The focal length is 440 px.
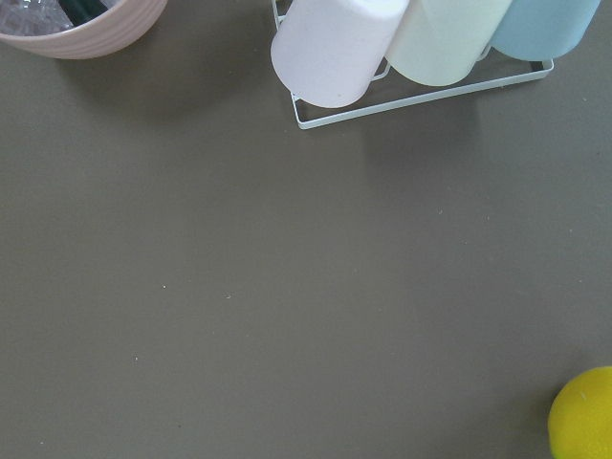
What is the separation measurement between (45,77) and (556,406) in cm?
52.8

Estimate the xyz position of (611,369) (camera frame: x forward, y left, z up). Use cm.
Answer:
(33.5, -23.1, -10.4)

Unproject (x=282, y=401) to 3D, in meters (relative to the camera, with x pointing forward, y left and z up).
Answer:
(0.374, 0.020, -0.142)

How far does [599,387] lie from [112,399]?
38.5cm

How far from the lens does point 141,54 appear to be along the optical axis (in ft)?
1.374

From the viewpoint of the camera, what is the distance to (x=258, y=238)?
15.42 inches

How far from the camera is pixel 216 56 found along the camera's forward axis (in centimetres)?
41.4

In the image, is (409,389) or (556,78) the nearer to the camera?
(409,389)

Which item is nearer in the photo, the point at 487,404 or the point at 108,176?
the point at 487,404

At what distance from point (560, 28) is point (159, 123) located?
32.6 cm

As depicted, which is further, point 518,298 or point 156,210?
point 156,210

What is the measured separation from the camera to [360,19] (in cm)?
24.7

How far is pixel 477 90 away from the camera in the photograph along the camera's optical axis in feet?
1.298

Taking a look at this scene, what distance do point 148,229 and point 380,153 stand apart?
0.217 meters

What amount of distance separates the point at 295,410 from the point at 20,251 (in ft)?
0.932

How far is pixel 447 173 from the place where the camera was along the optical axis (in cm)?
39.0

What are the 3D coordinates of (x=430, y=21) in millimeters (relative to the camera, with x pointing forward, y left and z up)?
(269, -75, 128)

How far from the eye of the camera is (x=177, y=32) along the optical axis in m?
0.419

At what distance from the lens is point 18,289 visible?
0.398 m

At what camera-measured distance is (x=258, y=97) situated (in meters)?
0.408

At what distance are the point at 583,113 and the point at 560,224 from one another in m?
0.102
